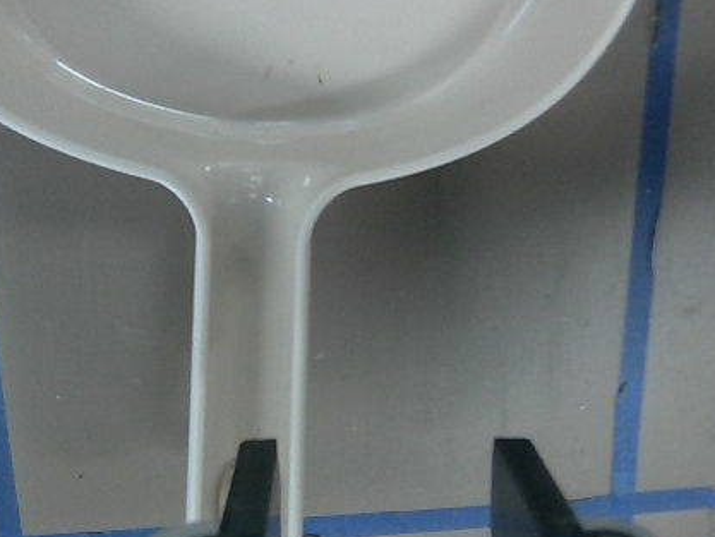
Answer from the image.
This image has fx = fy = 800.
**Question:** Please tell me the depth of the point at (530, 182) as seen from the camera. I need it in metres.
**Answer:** 0.284 metres

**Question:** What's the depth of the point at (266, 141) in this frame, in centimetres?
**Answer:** 25.9 centimetres

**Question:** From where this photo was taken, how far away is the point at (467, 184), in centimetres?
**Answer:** 28.2 centimetres

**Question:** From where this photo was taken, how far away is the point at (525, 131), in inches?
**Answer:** 11.0 inches

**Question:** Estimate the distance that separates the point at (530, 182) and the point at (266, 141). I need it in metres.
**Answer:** 0.094 metres

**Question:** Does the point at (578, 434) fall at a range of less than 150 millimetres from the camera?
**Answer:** No

